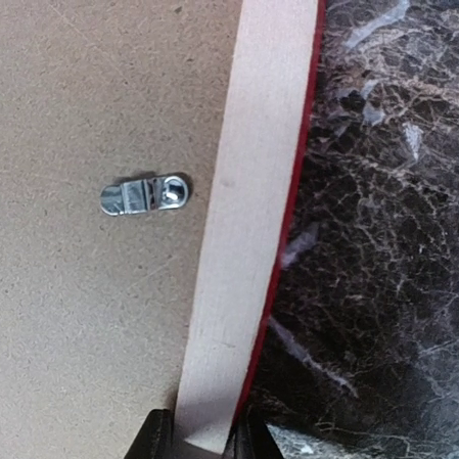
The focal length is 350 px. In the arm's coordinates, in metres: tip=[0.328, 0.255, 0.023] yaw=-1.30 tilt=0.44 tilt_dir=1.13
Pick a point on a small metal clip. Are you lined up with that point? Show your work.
Small metal clip: pixel (165, 191)
Spot straight below the gripper: (203, 423)
Offset right in the image: about -0.010 m
Offset up in the image: about 0.065 m
Image right, in the arm's axes = (cos(yaw), sin(yaw)) = (cos(-1.30), sin(-1.30)) = (0.267, -0.964)
Image up, in the arm's axes = (-sin(yaw), cos(yaw)) = (0.964, 0.267)
Move = offset right * image right + offset up * image up = -0.010 * (0.267, -0.964) + 0.065 * (0.964, 0.267) = (0.060, 0.027) m
Goal = tip + move = (0.328, 0.255) + (0.060, 0.027) = (0.388, 0.282) m
Length of the move = sqrt(0.060^2 + 0.027^2) = 0.066 m
Lined up (within 0.02 m)? 0.066 >= 0.02, so no
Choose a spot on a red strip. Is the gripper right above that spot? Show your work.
Red strip: pixel (306, 122)
Spot straight below the gripper: (203, 423)
Offset right in the image: about 0.025 m
Offset up in the image: about 0.081 m
Image right, in the arm's axes = (cos(yaw), sin(yaw)) = (cos(-1.30), sin(-1.30)) = (0.267, -0.964)
Image up, in the arm's axes = (-sin(yaw), cos(yaw)) = (0.964, 0.267)
Move = offset right * image right + offset up * image up = 0.025 * (0.267, -0.964) + 0.081 * (0.964, 0.267) = (0.085, -0.002) m
Goal = tip + move = (0.328, 0.255) + (0.085, -0.002) = (0.413, 0.253) m
Length of the move = sqrt(0.085^2 + (-0.002)^2) = 0.085 m
Lined up (within 0.02 m)? 0.085 >= 0.02, so no
